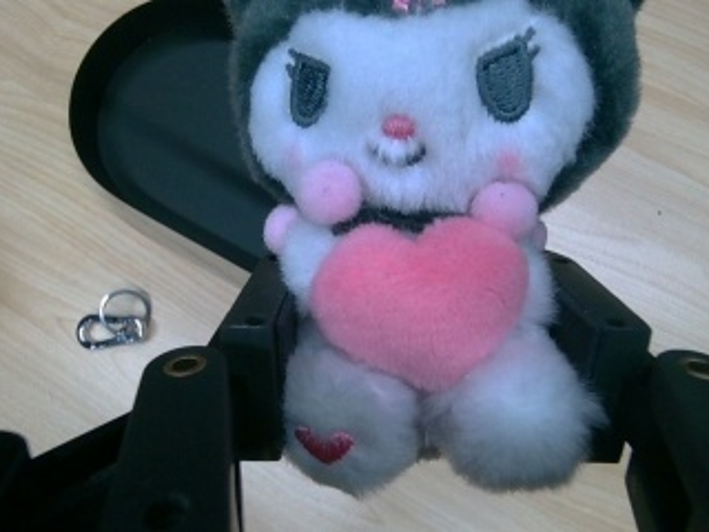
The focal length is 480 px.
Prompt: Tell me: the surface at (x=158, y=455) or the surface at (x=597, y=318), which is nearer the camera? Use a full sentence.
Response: Depth-wise, of the surface at (x=158, y=455) and the surface at (x=597, y=318), the nearer is the surface at (x=158, y=455).

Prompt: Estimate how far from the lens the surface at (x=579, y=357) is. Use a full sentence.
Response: Looking through the camera, the surface at (x=579, y=357) is about 7.8 centimeters away.

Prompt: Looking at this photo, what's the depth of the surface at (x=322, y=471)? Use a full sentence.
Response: From the lens, the surface at (x=322, y=471) is about 8.0 centimeters away.

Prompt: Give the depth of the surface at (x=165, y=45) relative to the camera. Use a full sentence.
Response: In this image, the depth of the surface at (x=165, y=45) is roughly 35.2 centimeters.

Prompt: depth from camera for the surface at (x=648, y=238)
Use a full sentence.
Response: The range from the camera to the surface at (x=648, y=238) is 29.9 centimeters.

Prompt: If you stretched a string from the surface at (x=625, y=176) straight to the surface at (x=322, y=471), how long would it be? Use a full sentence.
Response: In the real scene, the surface at (x=625, y=176) and the surface at (x=322, y=471) are separated by 30.6 centimeters, point to point.

